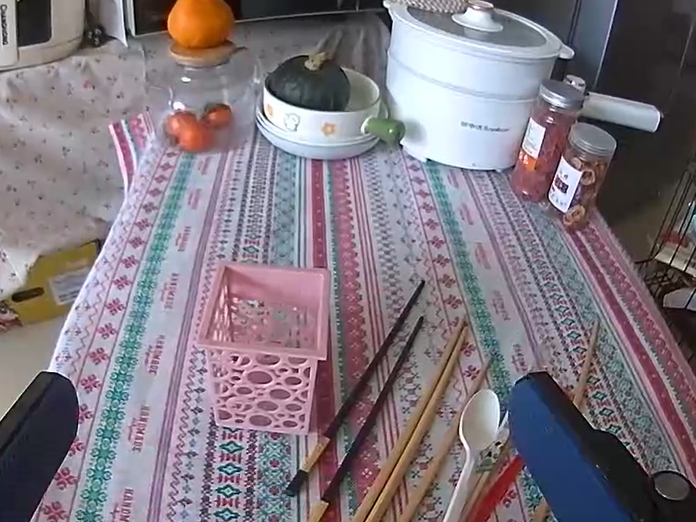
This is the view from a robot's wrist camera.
Operator: Before the grasp: does the green squash fit within a 190 millimetres grip aperture?
Robot: yes
Operator: Tell me how wide the pink perforated utensil holder is.
Robot: 77 millimetres
Operator: How much is the distance from the green squash at pixel (314,83) to the white pot at pixel (464,76)?
Robot: 182 millimetres
